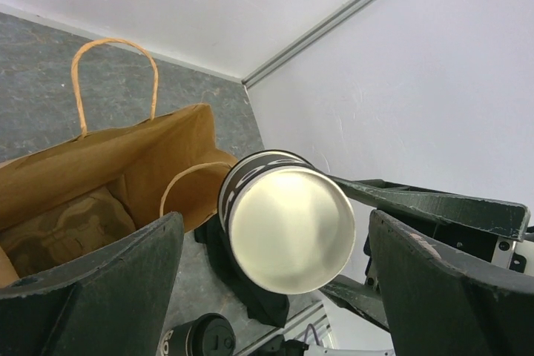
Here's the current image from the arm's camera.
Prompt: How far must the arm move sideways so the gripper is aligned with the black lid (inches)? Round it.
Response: Left: 4 in

